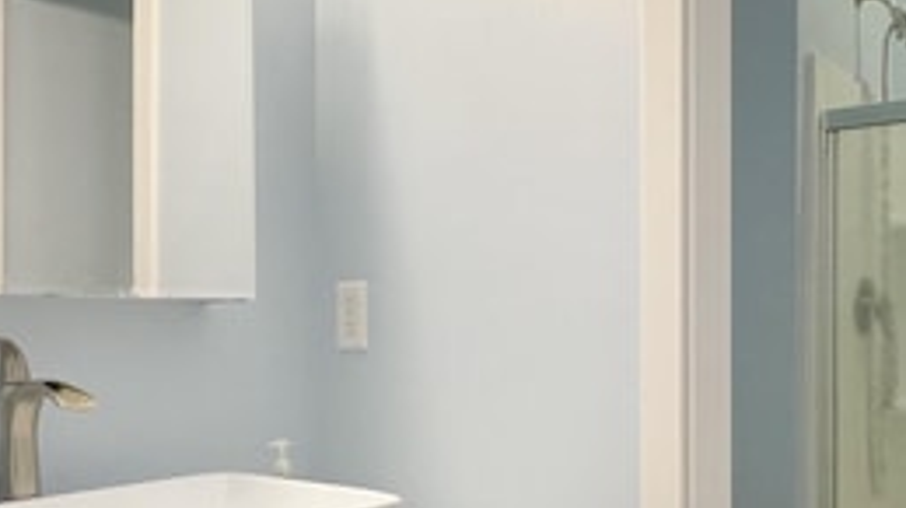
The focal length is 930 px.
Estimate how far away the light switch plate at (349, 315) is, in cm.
163.4
